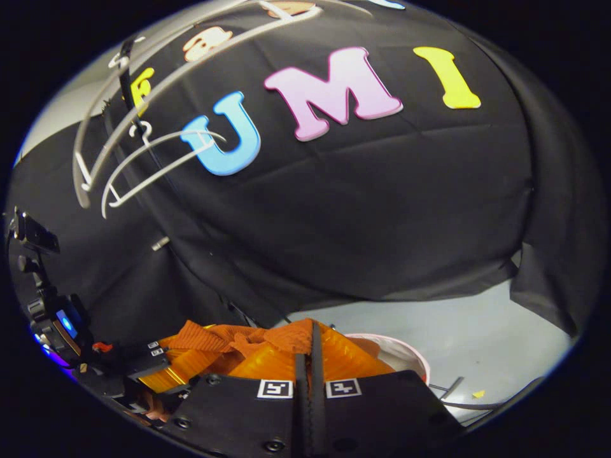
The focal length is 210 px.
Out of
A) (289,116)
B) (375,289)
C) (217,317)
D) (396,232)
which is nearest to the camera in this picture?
(289,116)

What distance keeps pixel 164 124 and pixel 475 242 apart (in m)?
1.438

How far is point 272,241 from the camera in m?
0.828

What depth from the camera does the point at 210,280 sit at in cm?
101.9

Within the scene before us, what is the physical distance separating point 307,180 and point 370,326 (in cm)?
95.2

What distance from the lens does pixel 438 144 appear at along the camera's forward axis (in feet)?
1.559

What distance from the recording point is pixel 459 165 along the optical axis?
0.492m

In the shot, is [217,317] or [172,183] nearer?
[172,183]

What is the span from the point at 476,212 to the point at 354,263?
0.563m

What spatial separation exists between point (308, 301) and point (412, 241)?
67.9cm

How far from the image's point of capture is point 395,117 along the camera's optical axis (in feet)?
1.524

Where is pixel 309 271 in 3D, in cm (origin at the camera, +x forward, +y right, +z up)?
(90.2, 1.9, -22.0)

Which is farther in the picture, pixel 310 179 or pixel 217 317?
pixel 217 317

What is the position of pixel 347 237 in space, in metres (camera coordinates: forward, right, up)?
(0.751, 0.158, -0.036)

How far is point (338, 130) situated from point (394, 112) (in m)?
0.180

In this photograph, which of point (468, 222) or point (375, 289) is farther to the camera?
point (375, 289)

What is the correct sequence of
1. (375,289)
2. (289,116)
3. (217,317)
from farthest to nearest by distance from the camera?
1. (217,317)
2. (375,289)
3. (289,116)

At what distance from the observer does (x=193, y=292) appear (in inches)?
41.52

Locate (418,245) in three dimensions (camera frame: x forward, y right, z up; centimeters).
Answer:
(71.1, 44.2, -7.0)

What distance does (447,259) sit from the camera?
0.722m

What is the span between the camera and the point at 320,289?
38.53 inches

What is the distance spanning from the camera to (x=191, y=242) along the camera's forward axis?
932 mm

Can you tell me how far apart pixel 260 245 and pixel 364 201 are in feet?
1.554
